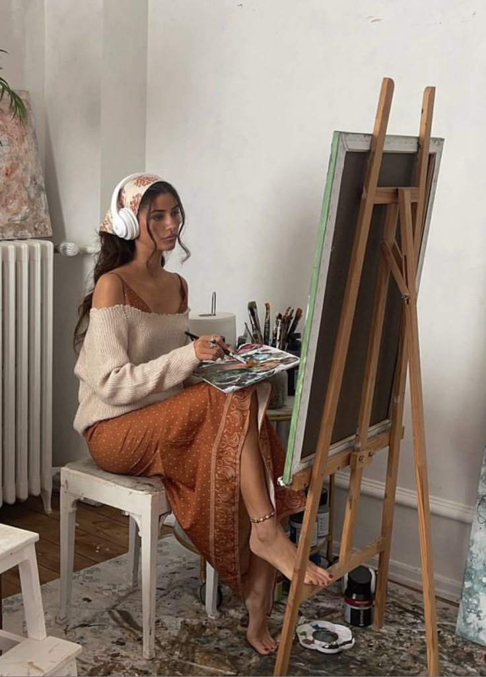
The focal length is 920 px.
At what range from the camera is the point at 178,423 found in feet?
7.70

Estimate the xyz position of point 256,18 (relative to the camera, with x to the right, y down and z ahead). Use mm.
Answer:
(43, -1023, 2943)

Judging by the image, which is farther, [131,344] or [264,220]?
[264,220]

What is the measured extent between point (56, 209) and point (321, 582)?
1812mm

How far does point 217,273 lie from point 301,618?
119cm

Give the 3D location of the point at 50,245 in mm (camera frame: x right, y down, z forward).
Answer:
(-651, -315, 3115)

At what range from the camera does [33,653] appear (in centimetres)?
184

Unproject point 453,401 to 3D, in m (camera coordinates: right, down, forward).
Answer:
(0.62, 0.18, 2.69)

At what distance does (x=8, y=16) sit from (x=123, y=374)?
1554 millimetres

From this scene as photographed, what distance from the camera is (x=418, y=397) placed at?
217 cm

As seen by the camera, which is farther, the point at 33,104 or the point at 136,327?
the point at 33,104

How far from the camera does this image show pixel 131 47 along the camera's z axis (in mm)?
3207

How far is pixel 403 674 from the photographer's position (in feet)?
7.61

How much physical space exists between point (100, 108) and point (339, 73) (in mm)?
875

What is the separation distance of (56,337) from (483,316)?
5.29 feet

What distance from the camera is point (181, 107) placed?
10.5 feet

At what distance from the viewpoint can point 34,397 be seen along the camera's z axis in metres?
3.14

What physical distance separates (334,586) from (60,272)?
152 cm

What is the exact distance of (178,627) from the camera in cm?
251

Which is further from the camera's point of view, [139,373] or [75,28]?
[75,28]

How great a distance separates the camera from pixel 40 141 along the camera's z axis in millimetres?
3350
